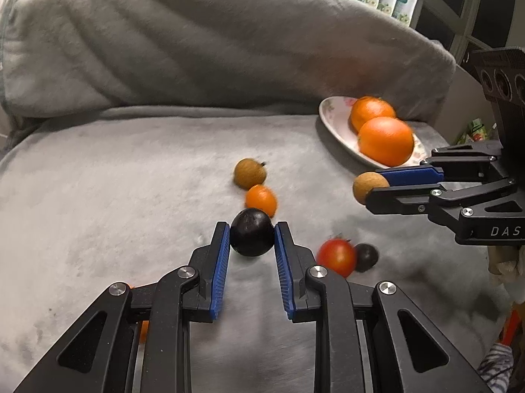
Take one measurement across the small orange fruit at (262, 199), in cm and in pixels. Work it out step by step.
True span ≈ 2.8 cm
Edges: (246, 193), (277, 206)
Apparent span = sqrt((277 - 246)^2 + (206 - 193)^2) = 34 px
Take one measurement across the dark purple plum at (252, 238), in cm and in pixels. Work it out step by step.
True span ≈ 2.7 cm
Edges: (252, 208), (252, 257)
Apparent span = 257 - 208 = 49 px
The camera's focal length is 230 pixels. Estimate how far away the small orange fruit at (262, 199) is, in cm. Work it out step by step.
Depth = focal length * true span / apparent span = 230 * 2.8 / 34 = 18.9 cm
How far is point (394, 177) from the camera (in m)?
0.148
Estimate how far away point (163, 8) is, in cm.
18.3
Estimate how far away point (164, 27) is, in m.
0.195
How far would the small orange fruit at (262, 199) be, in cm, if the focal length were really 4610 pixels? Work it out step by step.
Depth = focal length * true span / apparent span = 4610 * 2.8 / 34 = 379.6 cm
